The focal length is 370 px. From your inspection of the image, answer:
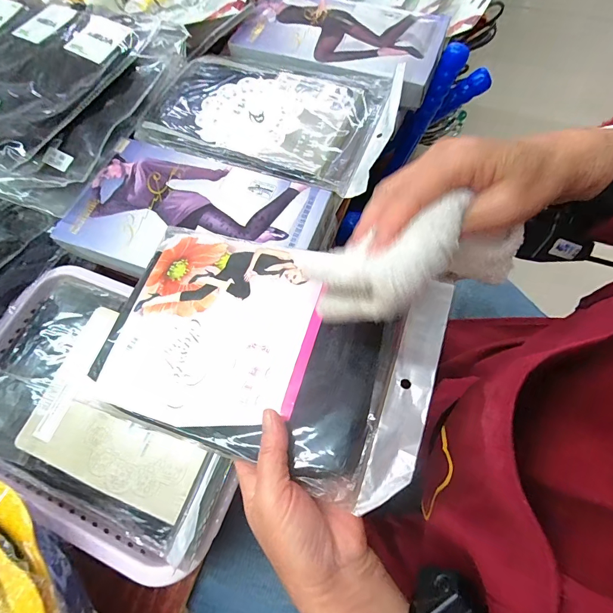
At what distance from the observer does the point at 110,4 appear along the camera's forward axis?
1.921ft

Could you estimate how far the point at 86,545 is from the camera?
31.1 centimetres

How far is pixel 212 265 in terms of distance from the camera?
0.353 metres

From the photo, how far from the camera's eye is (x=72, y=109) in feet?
1.358

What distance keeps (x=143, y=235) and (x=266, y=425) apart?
0.847ft

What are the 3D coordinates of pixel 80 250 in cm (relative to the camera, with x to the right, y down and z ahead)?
(-24.8, -6.1, 41.0)

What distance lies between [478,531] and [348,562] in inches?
3.12

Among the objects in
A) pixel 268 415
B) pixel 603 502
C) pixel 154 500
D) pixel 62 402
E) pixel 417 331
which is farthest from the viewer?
pixel 62 402

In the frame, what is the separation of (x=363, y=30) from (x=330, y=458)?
539 mm

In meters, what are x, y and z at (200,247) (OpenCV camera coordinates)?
(-0.103, -0.058, 0.366)

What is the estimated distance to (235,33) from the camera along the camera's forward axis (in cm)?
51.5

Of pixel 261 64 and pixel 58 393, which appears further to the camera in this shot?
pixel 261 64

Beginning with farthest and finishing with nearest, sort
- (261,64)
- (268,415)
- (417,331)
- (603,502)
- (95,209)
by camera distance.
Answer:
(261,64) > (95,209) > (417,331) > (268,415) > (603,502)

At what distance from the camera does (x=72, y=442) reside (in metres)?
0.342

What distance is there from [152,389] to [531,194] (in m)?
0.305

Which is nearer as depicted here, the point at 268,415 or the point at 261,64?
the point at 268,415

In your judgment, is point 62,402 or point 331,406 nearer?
point 331,406

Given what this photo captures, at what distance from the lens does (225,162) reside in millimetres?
428

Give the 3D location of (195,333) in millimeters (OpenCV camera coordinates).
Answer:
(-97, 23, 326)

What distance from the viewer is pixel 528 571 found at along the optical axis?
0.565ft

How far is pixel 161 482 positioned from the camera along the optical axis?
327 millimetres

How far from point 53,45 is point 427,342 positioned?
555 mm

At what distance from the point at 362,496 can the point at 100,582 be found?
0.850 ft
